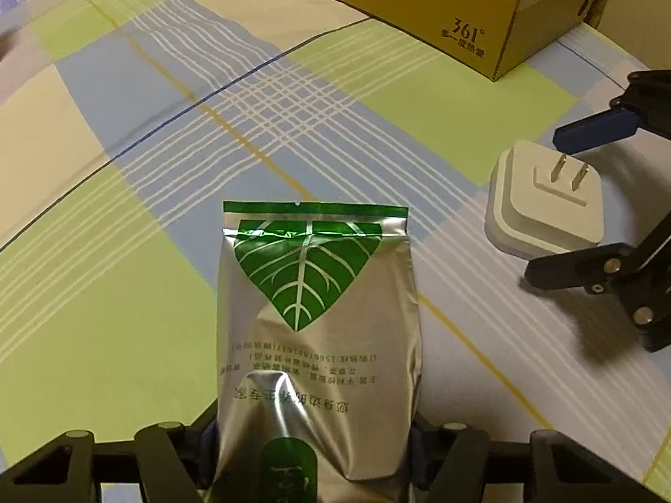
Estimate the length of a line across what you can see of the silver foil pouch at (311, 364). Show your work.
Physical size ≈ 6.5 cm
Endpoints: (218, 360), (420, 370)
Size in pixels = √((420 - 218)² + (370 - 360)²) = 202 px
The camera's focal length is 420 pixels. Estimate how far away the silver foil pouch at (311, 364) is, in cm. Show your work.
Depth = focal length × physical size / size in pixels = 420 × 6.5 / 202 = 13.5 cm
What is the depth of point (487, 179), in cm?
22.0
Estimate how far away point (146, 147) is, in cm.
23.8
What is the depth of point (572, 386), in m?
0.172
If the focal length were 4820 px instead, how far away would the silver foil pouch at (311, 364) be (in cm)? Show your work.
Depth = focal length × physical size / size in pixels = 4820 × 6.5 / 202 = 155.1 cm
